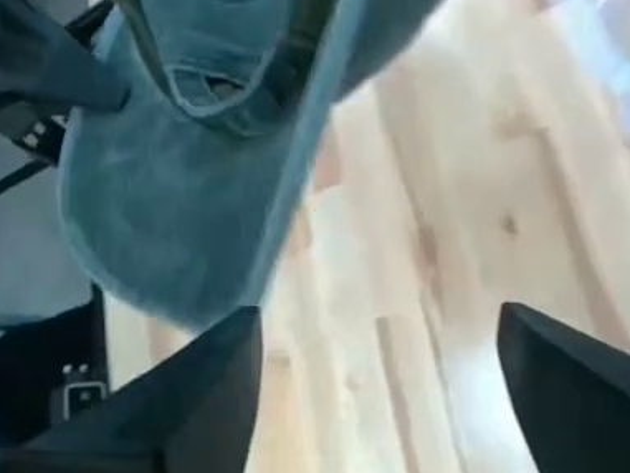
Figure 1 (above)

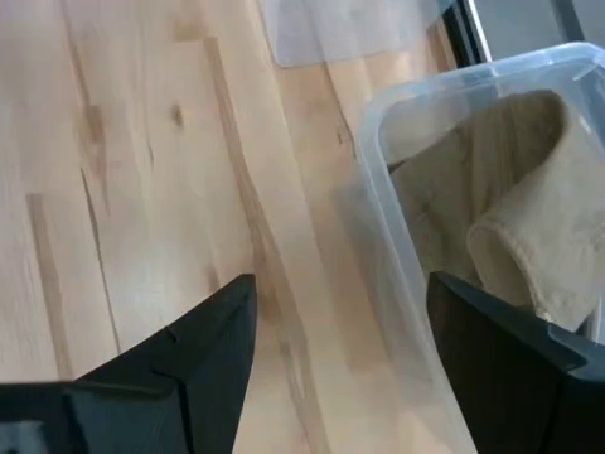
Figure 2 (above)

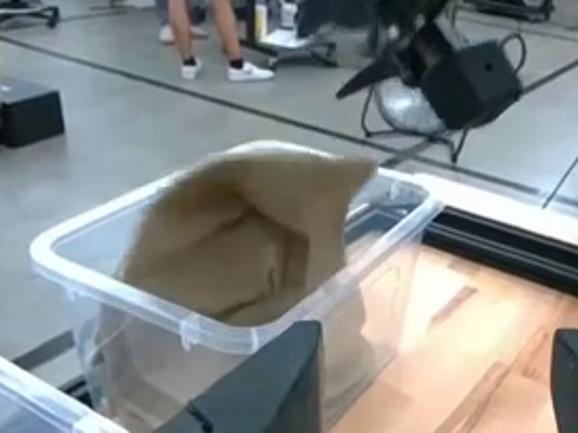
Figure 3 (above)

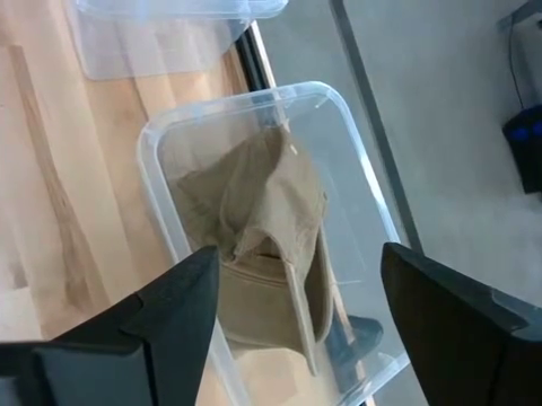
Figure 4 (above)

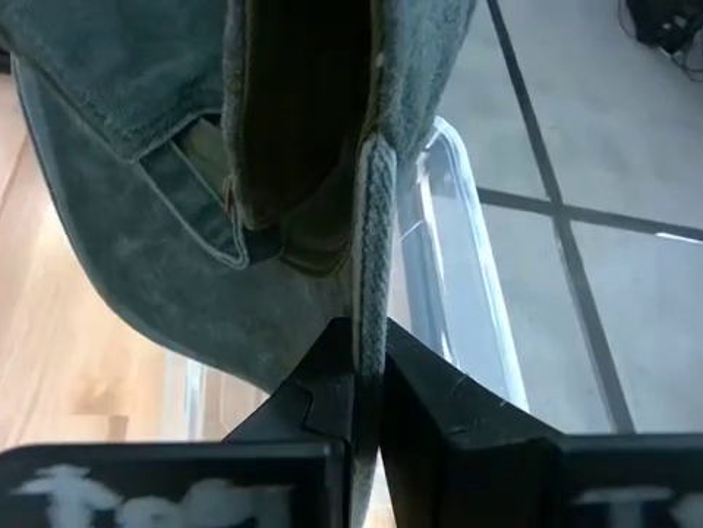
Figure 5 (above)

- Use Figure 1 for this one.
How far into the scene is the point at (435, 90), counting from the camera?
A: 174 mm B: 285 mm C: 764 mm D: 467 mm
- D: 467 mm
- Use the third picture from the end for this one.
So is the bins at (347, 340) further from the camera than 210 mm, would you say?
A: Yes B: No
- A: Yes
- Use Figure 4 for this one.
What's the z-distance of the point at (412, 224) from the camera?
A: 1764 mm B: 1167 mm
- A: 1764 mm
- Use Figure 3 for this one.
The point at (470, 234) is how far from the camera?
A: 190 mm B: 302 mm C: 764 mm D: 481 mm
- C: 764 mm
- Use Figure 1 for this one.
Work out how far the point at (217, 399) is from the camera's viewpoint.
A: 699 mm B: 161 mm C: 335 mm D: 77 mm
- D: 77 mm
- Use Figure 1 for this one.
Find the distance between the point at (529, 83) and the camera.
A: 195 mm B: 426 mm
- B: 426 mm
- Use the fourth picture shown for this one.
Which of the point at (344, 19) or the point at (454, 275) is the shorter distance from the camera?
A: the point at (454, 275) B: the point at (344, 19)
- A: the point at (454, 275)
